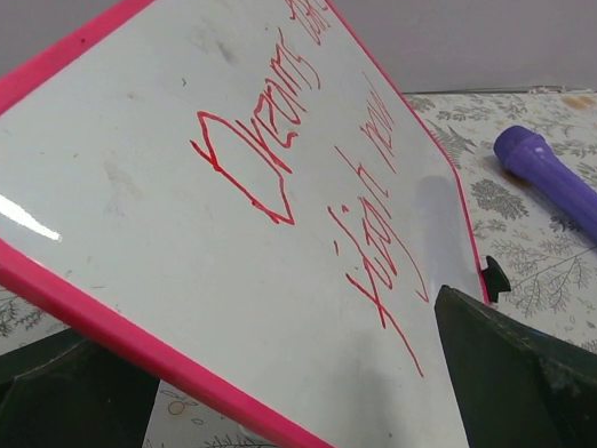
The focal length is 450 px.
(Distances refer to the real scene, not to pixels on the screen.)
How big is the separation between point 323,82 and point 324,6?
120 millimetres

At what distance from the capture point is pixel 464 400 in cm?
12.1

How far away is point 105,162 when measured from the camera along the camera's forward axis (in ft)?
0.344

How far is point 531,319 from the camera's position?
34.2 cm

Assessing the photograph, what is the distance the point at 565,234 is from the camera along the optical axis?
431 millimetres

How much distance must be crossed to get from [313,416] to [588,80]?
2.838 ft

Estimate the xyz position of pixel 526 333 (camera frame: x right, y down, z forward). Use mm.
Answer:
(52, 25, 99)

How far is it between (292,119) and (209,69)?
0.049 m

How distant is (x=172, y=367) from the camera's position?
9.2 cm

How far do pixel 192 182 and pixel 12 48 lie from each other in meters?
0.417

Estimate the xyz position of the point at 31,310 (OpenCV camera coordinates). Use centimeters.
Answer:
(-16.5, 5.4, 27.8)

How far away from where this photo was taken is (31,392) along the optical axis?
7.4cm

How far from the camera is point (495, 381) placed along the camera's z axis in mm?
101

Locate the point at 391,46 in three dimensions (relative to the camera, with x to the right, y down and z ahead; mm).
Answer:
(119, -227, 577)

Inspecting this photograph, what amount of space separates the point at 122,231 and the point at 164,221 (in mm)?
13

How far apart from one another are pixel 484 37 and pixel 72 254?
66.8cm

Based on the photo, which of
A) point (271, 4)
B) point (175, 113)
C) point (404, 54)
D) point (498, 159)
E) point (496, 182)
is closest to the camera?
point (175, 113)

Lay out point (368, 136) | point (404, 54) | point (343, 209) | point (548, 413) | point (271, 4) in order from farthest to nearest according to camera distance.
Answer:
point (404, 54), point (368, 136), point (271, 4), point (343, 209), point (548, 413)

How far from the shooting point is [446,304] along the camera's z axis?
13.9 cm

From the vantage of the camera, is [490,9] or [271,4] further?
[490,9]

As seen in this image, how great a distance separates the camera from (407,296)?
0.211m

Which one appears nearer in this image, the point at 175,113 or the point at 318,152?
the point at 175,113

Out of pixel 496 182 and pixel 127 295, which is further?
pixel 496 182
